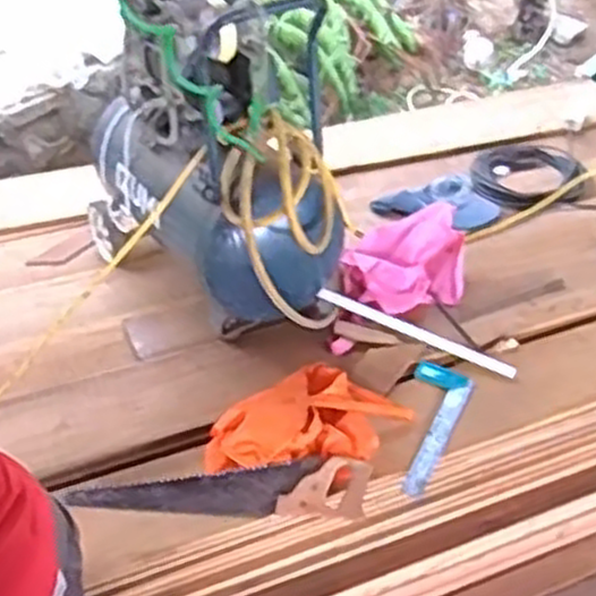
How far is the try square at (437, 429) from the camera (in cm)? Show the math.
Opposite edges: (430, 361), (417, 497)
Actual span ≈ 25.0 cm
Apparent span = sqrt((430 - 417)^2 + (497 - 361)^2) = 137 px
Focal length ≈ 860 px
Distance from the camera = focal length * actual span / apparent span = 860 * 25.0 / 137 = 156.9 cm
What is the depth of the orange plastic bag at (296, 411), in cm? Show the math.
Opposite edges: (210, 430), (413, 414)
Actual span ≈ 35.8 cm
Apparent span = sqrt((413 - 210)^2 + (430 - 414)^2) = 204 px
Distance from the camera = focal length * actual span / apparent span = 860 * 35.8 / 204 = 150.9 cm
